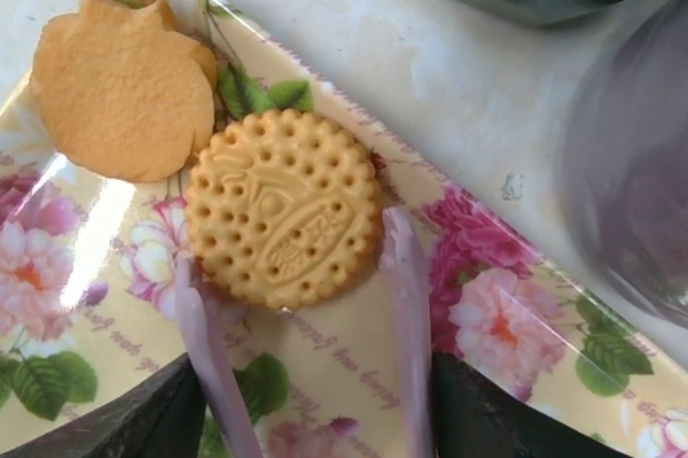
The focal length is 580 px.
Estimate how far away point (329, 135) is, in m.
0.136
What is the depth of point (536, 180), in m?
0.154
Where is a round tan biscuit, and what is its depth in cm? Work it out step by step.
Position in the image: (283, 193)
Endpoints: (284, 111), (284, 308)
Apparent size = 308 - 111 = 197 px
True size ~ 4.7 cm
Distance = focal length * true size / apparent size = 580 * 4.7 / 197 = 13.8 cm
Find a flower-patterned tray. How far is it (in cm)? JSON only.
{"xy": [3, 328], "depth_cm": 15.3}
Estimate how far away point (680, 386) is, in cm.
14.3
